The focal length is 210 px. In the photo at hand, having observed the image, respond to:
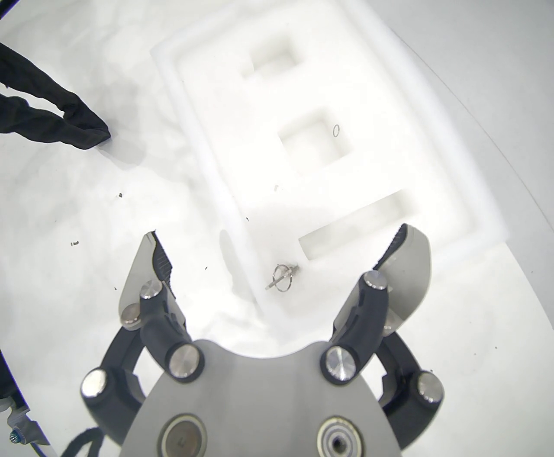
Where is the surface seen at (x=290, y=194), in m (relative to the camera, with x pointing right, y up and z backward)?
(0.019, 0.025, -0.182)

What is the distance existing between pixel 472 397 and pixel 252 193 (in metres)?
0.30

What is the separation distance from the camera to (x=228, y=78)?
0.631 ft

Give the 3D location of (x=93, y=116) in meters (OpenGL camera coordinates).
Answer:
(-0.200, 0.123, -0.226)

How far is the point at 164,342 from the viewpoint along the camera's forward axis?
2.65 inches

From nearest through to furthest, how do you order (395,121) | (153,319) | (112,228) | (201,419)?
(201,419)
(153,319)
(395,121)
(112,228)

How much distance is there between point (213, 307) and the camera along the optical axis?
218 mm

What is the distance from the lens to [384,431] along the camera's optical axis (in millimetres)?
47

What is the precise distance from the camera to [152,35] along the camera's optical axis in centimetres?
24.4

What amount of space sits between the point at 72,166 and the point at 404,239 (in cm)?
35.3

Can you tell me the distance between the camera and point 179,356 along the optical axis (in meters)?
0.06

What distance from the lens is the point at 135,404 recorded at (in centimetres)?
6.3

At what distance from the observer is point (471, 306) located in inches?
7.23

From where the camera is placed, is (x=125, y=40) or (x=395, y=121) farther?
(x=125, y=40)

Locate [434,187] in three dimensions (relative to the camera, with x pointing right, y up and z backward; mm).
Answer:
(140, 30, -164)

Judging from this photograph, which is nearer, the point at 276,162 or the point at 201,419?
the point at 201,419

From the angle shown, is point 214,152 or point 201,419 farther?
point 214,152

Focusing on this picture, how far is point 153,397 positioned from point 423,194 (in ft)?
0.69

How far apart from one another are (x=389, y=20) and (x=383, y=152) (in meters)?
0.28

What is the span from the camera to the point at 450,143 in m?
0.16

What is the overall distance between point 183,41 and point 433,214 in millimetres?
282

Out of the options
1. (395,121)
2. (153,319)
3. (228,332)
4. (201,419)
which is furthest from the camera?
(228,332)

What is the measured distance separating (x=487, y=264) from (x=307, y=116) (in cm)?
22.4
